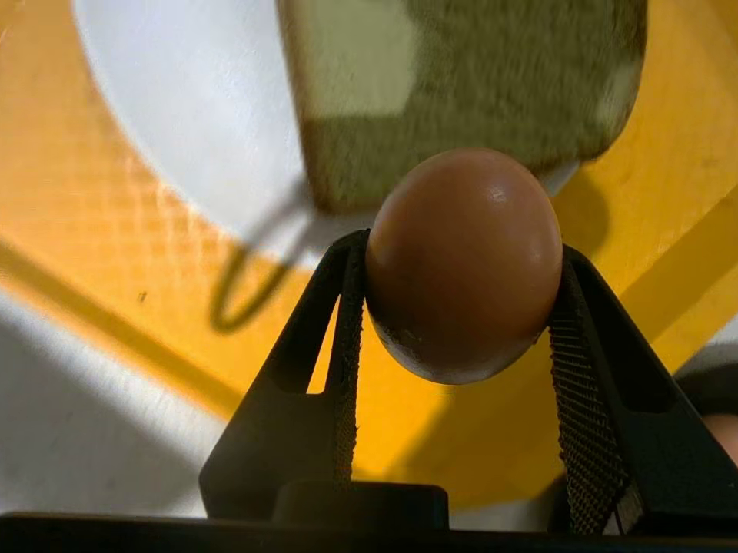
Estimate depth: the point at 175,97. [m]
0.181 meters

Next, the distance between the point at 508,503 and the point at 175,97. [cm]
24.4 centimeters

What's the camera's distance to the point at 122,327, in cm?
22.1 centimeters

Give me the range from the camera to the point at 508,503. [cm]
25.6 centimeters

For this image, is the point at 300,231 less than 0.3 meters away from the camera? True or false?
true

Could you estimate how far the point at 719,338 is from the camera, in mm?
259 millimeters

